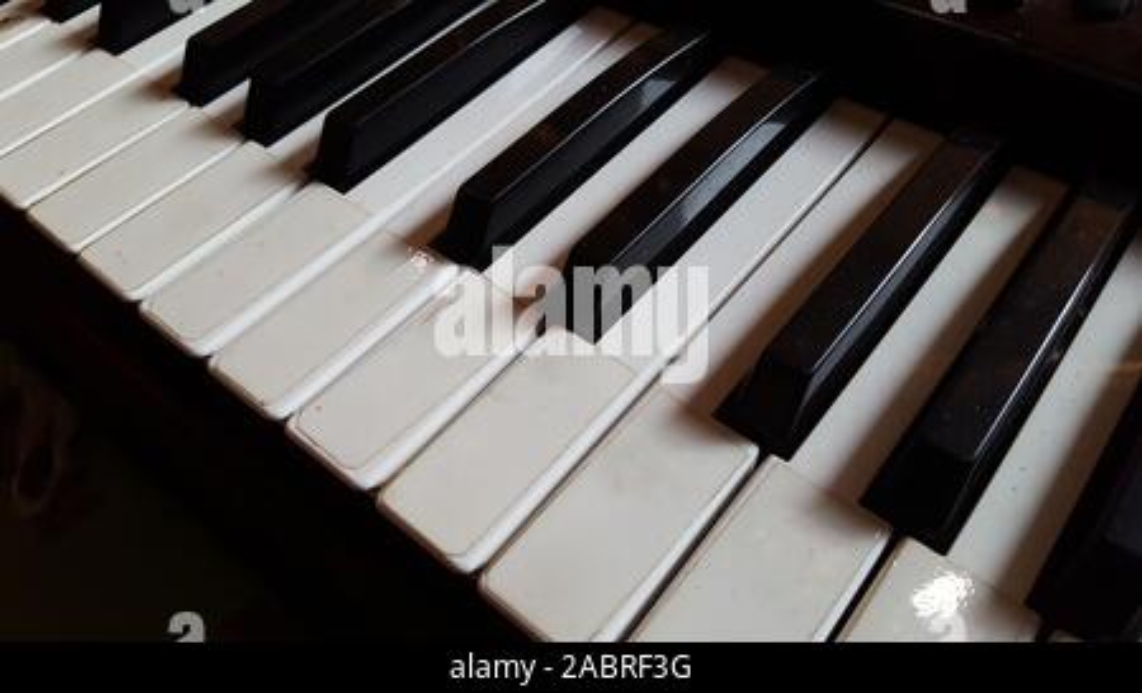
Prompt: How far does the worn white key seen at [696, 389] sit from the yellowed white key seen at [841, 455]? Answer in millimeters. Tell me briefly.
Response: The distance is about 32 mm.

Prompt: Between the yellowed white key seen at [841, 455] and the surface at [848, 29], which is at greater depth? Tell me briefly.
Response: The surface at [848, 29] sits farther back.

Prompt: how far apart the surface at [313, 219] and the black key seen at [861, 298]
Answer in millimeters. Tell me briefly.
Response: Roughly 123 mm.

